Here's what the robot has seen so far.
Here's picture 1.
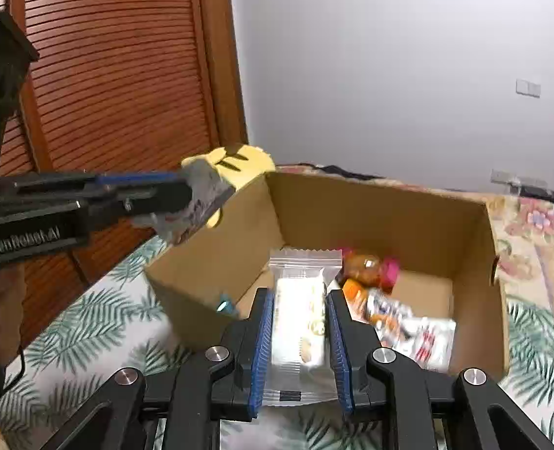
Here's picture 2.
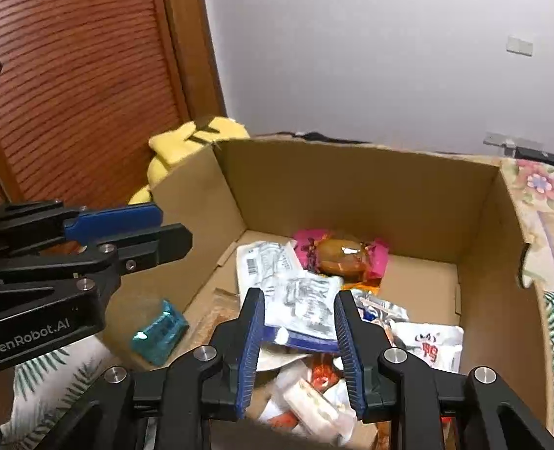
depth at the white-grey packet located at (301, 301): 24.3 centimetres
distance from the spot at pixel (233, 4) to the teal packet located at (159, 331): 204.5 centimetres
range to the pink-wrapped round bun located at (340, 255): 29.1 centimetres
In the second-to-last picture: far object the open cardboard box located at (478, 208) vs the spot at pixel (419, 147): the spot at pixel (419, 147)
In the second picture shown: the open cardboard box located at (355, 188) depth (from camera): 29.0 centimetres
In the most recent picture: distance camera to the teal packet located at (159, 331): 25.1 centimetres
